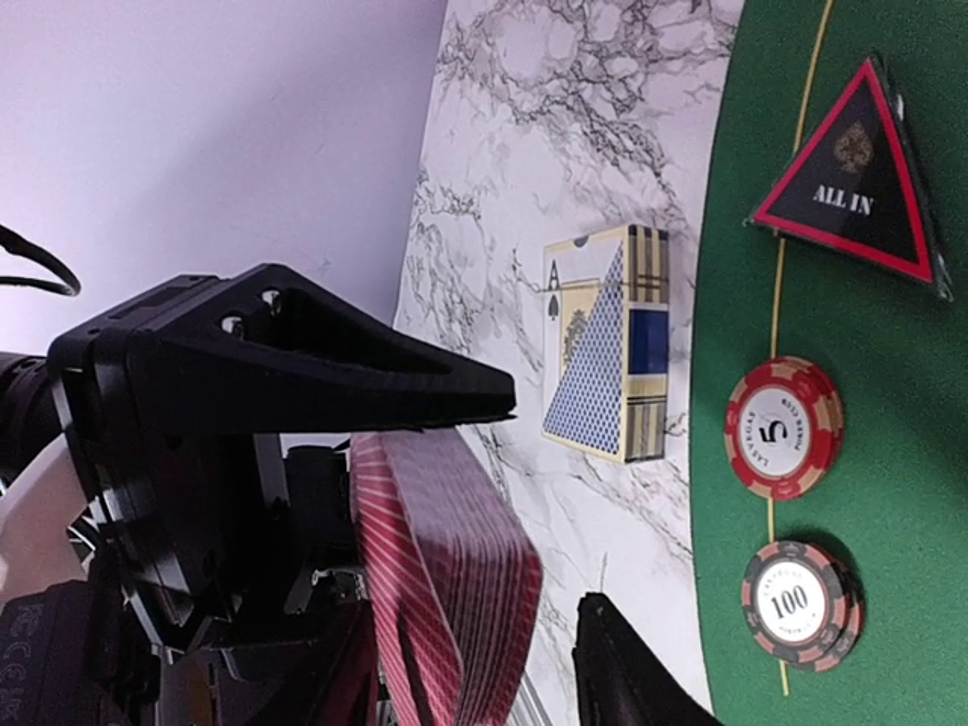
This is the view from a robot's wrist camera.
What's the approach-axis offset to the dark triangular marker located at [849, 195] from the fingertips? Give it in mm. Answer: 52 millimetres.
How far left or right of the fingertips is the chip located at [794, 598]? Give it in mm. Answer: Right by 95 millimetres.
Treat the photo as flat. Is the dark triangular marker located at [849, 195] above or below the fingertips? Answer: Above.
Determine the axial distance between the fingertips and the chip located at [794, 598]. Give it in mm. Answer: 18 millimetres.
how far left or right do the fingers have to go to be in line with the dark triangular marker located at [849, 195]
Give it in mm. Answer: Right by 97 millimetres.
